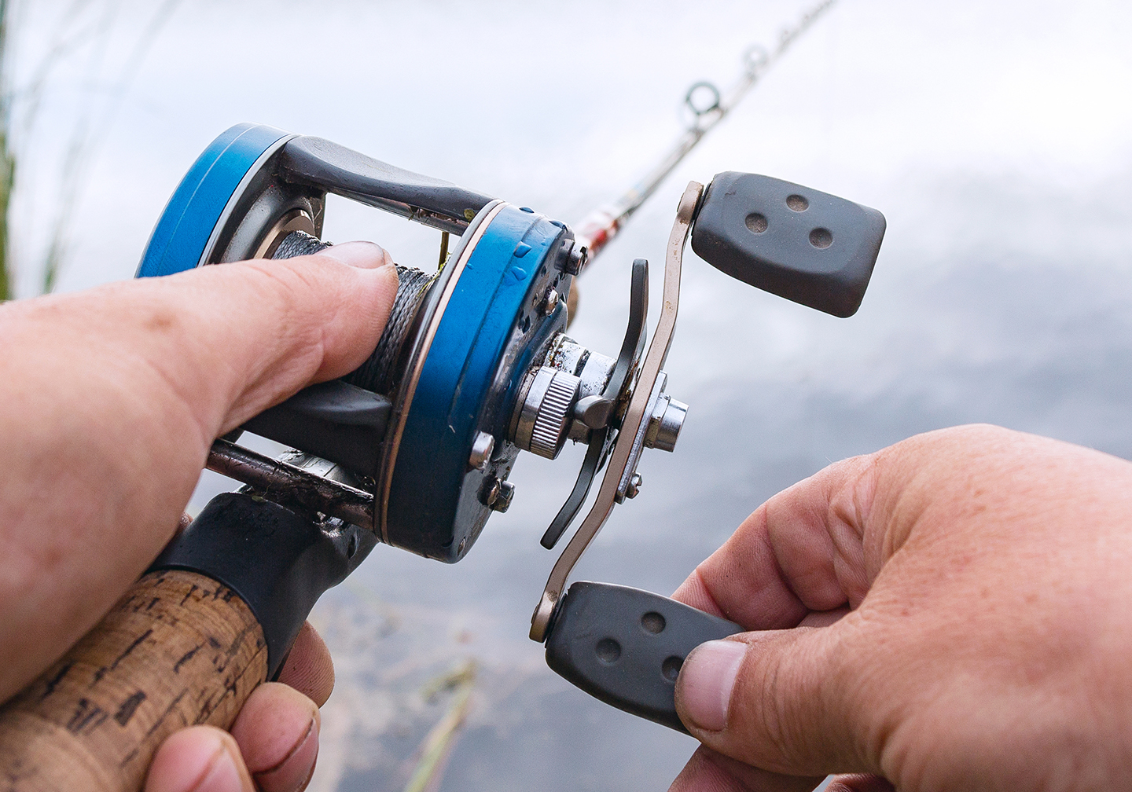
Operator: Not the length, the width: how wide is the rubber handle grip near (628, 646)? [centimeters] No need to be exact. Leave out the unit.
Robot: 2
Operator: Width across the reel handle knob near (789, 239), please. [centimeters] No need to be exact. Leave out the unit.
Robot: 2
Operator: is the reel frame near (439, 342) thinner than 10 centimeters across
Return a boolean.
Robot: True
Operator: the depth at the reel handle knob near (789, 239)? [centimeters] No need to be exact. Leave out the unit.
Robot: 20
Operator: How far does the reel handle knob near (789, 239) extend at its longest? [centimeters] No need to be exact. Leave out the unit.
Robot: 3
